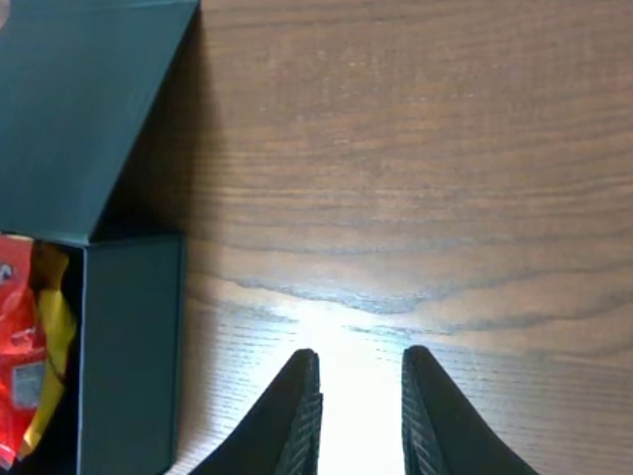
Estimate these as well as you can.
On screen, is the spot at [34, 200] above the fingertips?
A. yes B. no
A.
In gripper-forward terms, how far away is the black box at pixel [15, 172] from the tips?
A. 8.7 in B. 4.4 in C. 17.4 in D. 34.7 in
A.
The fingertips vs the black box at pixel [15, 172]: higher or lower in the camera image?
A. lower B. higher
A.
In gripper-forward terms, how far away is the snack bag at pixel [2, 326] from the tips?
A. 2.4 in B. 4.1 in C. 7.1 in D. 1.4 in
C.
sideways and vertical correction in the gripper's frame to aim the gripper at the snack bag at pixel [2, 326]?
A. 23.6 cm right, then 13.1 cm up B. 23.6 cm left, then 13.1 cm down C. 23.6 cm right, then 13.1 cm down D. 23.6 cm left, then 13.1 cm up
B.
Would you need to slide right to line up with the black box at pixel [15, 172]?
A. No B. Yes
A.
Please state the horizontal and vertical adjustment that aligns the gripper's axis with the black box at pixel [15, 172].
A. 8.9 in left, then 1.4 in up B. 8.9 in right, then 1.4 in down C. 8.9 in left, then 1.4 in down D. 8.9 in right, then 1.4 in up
C.
